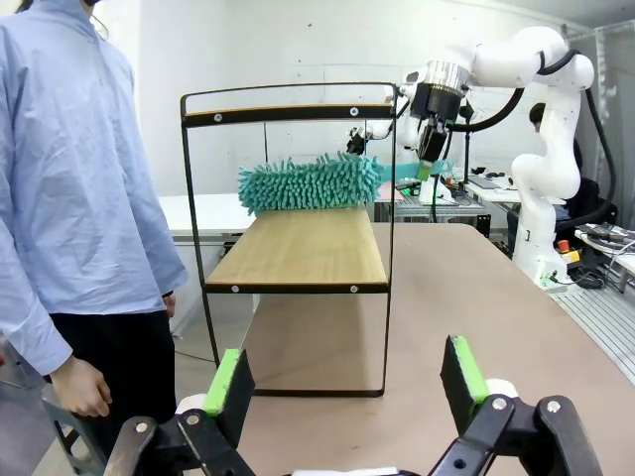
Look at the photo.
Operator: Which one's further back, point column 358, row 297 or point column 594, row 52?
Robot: point column 594, row 52
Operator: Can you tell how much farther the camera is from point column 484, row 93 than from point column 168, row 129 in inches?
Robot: approx. 47.4 in
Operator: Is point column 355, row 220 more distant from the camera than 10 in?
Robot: yes
